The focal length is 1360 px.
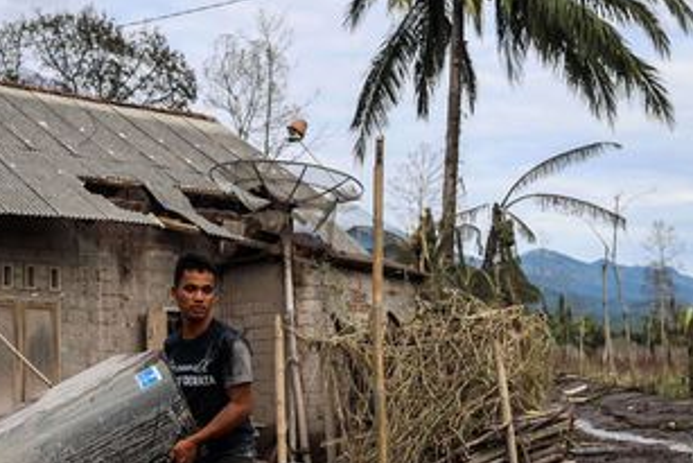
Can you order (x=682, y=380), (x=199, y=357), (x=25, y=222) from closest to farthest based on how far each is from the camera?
1. (x=199, y=357)
2. (x=25, y=222)
3. (x=682, y=380)

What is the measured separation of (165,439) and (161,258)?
1168 centimetres

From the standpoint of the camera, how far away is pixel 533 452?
43.6 ft

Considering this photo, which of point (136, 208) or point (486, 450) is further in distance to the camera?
point (136, 208)

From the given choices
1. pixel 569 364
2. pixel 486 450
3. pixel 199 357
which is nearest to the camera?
pixel 199 357

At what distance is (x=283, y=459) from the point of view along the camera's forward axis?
503 inches

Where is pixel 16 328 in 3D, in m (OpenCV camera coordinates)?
(-3.98, 1.17, 16.06)

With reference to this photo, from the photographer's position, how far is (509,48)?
77.1 ft

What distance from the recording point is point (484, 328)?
13.3 m

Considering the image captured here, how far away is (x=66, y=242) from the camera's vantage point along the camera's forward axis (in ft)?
54.7

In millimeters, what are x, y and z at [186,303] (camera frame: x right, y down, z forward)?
(-720, 325, 6080)

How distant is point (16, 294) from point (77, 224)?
121 cm

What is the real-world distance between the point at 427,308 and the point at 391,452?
168cm

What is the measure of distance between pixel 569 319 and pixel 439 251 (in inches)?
638

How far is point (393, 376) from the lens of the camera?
1307cm

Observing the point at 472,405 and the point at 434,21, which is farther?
the point at 434,21

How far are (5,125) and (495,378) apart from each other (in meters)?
8.49

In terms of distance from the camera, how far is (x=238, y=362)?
6.09 metres

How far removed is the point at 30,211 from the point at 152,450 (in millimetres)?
10095

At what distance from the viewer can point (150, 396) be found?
5.92 m

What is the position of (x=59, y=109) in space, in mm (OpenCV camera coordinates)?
(-4335, -1863, 20308)

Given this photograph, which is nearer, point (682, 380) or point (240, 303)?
point (240, 303)

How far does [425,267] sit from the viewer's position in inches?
687
